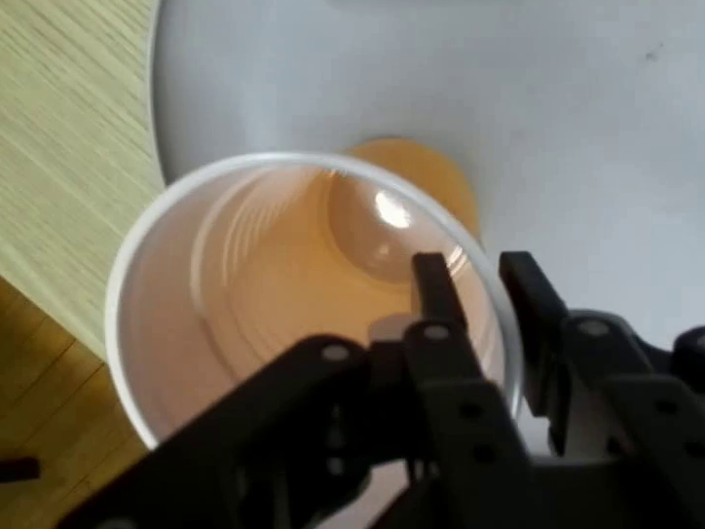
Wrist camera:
Of pixel (676, 427) and pixel (44, 117), the one with the larger depth is pixel (44, 117).
The estimated depth of pixel (48, 368) from the camera is 134cm.
distance from pixel (619, 175) to pixel (44, 117) is roughly 22cm
The Euclidean distance from pixel (676, 427) to pixel (48, 368) measures 140cm.
Relative to the camera, pixel (61, 119) sits at a depth of 28cm.
Measured from the camera, pixel (619, 175) is 25cm away.
